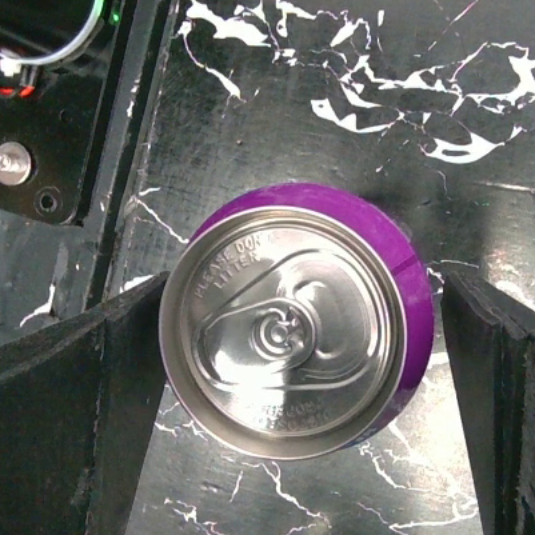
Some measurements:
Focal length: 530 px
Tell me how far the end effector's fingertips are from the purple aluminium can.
1.4 in

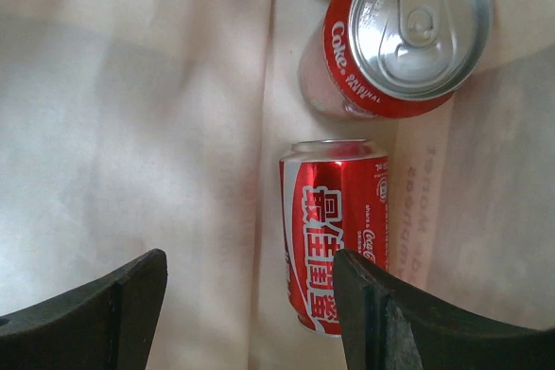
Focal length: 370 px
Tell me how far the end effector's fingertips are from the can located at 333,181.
2.8 in

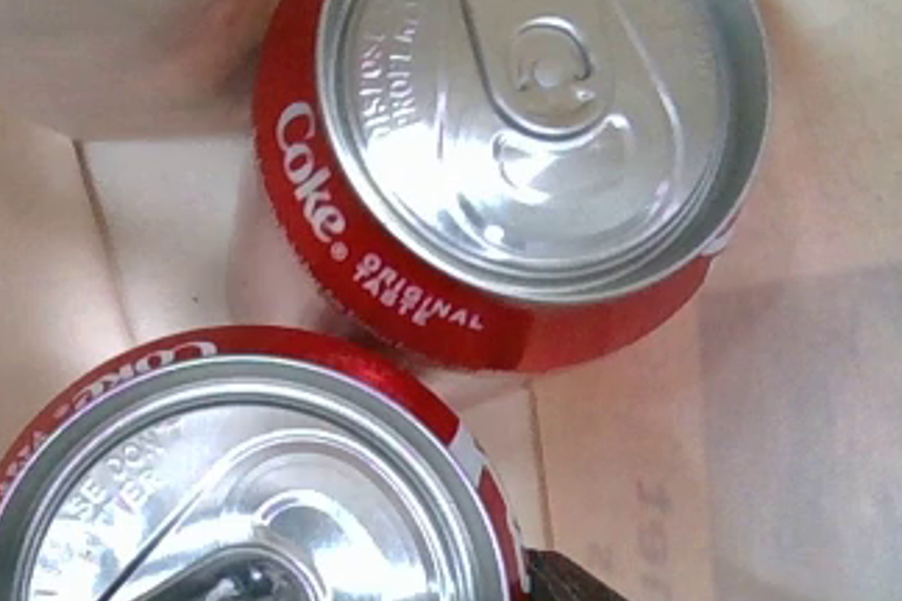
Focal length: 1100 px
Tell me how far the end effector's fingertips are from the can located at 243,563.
1.5 in

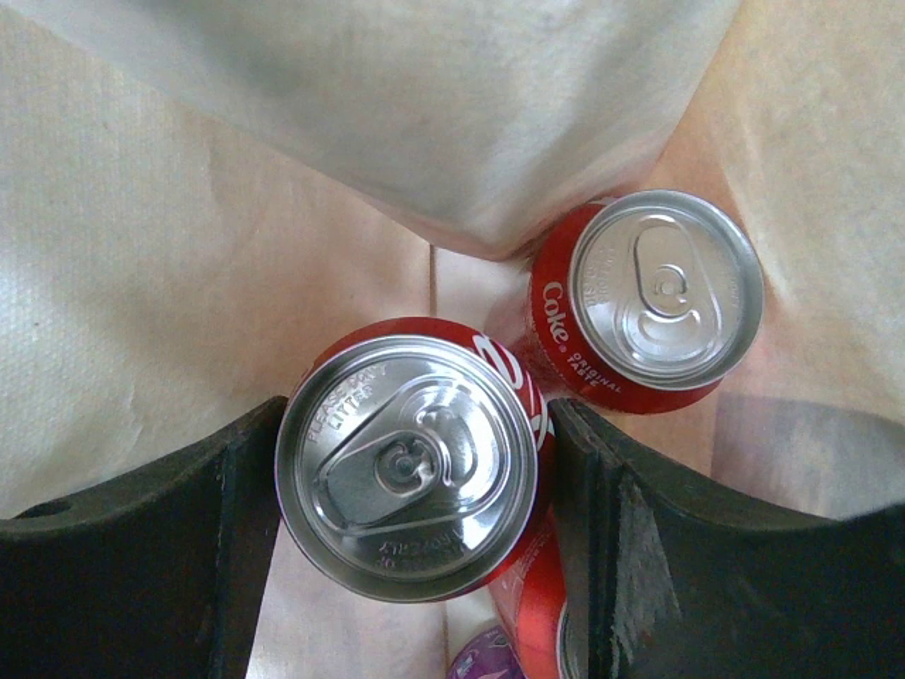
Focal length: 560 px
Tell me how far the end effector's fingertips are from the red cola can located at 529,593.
2.2 in

